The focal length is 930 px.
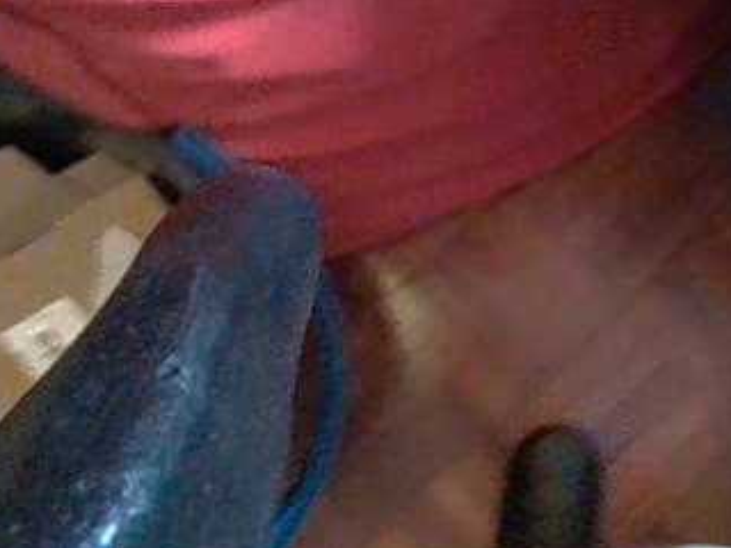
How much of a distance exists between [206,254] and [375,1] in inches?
11.74

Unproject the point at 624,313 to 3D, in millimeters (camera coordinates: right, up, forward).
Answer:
(189, -30, 669)

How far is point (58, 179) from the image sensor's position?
1.707 feet

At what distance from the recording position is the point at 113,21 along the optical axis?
0.31 m

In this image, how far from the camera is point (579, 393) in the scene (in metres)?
0.67

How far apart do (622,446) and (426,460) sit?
14.2 cm

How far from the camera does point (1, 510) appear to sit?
6.1 cm

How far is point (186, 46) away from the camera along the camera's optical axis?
331mm

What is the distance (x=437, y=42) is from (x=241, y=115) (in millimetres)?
95

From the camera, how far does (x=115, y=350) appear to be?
69 mm

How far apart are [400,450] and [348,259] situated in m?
0.14

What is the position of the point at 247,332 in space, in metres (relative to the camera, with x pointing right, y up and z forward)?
(-0.009, -0.004, 0.076)

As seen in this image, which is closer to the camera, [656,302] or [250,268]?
[250,268]

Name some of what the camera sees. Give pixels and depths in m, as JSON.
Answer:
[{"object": "wooden floor", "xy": [604, 313], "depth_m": 0.670}]

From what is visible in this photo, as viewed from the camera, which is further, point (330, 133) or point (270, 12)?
point (330, 133)

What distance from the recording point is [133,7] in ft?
1.00

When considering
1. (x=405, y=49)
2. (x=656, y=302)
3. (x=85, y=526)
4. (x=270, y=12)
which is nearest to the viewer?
(x=85, y=526)

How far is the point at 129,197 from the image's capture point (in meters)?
0.54
